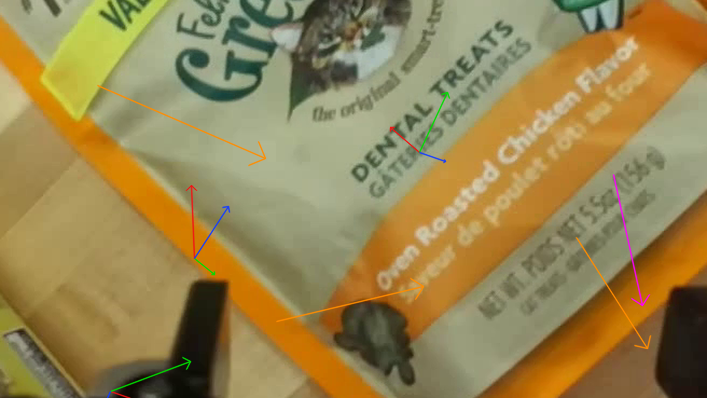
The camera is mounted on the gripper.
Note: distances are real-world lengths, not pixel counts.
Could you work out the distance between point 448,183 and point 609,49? Approximately 5cm.
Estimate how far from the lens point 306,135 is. Approximately 22cm.
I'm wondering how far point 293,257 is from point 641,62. Approximately 10cm.
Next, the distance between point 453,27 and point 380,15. Approximately 2cm.
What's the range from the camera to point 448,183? Approximately 20cm.
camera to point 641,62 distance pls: Approximately 20cm.
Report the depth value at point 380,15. Approximately 22cm.
